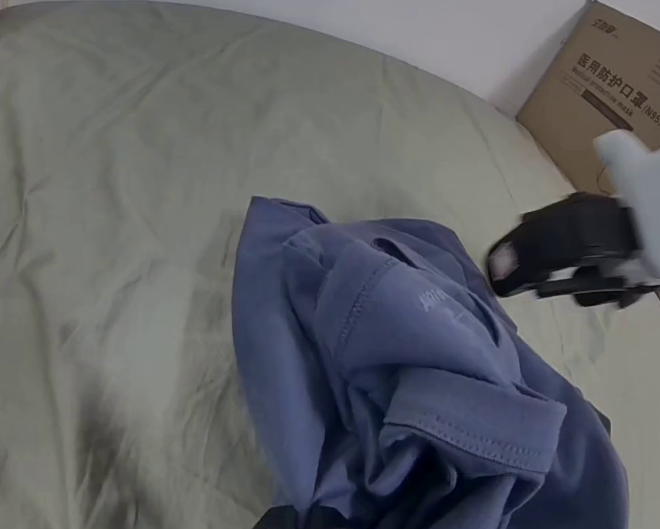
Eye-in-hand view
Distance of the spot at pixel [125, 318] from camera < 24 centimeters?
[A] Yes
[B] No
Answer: [A]
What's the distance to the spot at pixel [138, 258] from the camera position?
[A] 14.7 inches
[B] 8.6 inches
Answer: [B]
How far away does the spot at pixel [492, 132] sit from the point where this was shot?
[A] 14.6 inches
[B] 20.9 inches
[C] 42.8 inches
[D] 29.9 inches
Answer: [D]
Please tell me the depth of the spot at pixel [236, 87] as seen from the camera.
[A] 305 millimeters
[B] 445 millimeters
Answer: [B]
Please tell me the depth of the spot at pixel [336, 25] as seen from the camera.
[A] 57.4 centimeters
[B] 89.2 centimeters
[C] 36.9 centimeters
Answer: [B]
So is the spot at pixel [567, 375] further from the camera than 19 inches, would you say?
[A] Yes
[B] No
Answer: [B]
